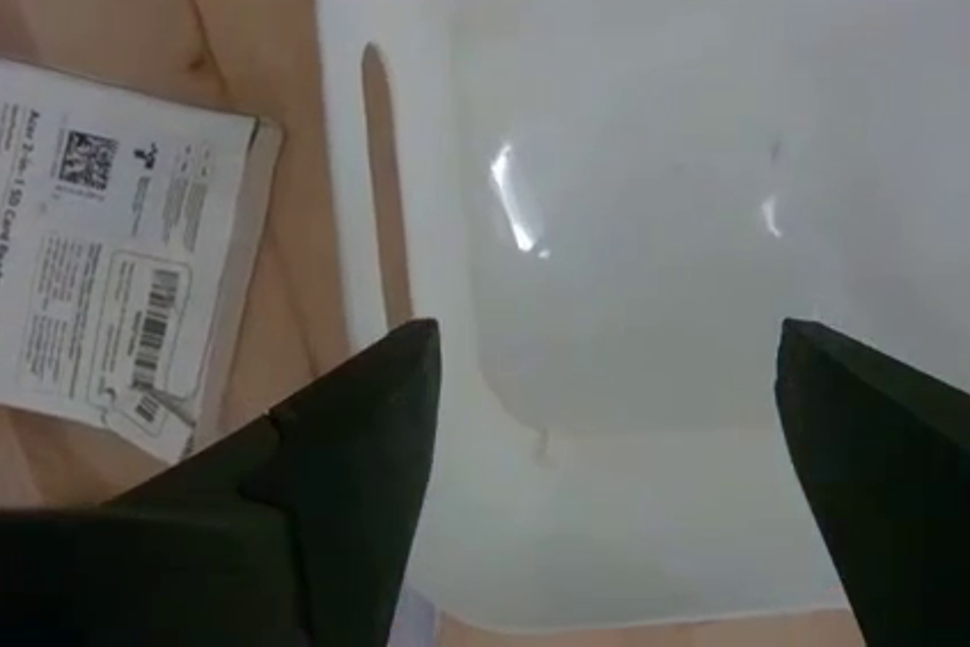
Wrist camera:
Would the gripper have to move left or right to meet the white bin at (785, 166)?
right

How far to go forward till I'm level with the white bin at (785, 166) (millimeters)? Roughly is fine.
90

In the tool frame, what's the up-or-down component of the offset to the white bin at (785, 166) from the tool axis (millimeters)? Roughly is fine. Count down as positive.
-5

